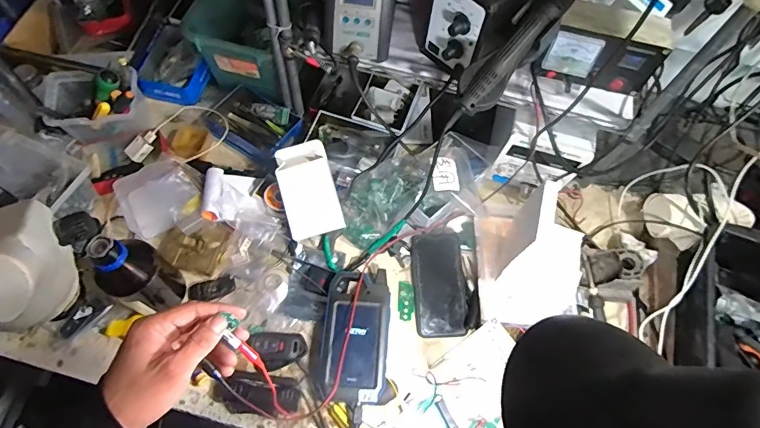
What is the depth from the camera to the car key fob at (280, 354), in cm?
64.1
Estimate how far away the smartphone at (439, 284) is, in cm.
69.2
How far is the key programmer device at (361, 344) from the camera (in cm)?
64.0
